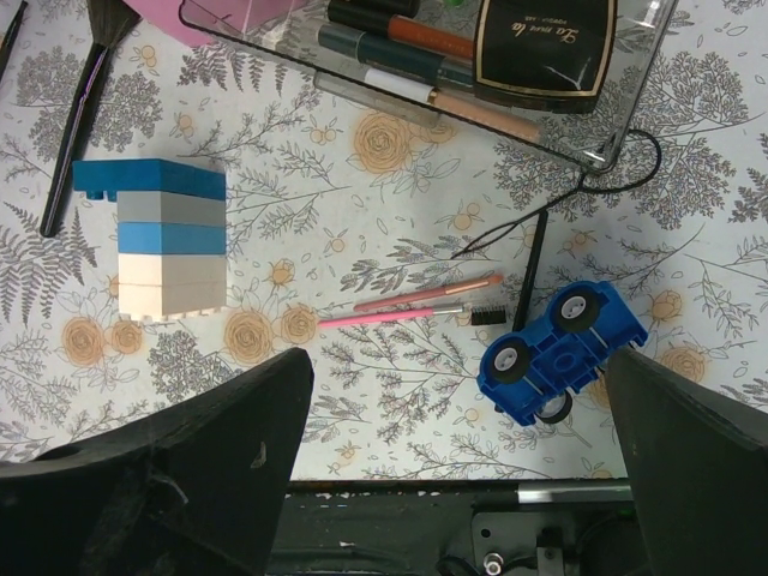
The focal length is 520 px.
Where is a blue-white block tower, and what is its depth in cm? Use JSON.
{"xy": [171, 198], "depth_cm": 32.2}
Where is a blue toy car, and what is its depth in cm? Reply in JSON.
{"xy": [543, 360], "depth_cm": 30.3}
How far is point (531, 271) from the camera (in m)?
0.333
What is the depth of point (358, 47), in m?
0.285
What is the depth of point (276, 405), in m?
0.121
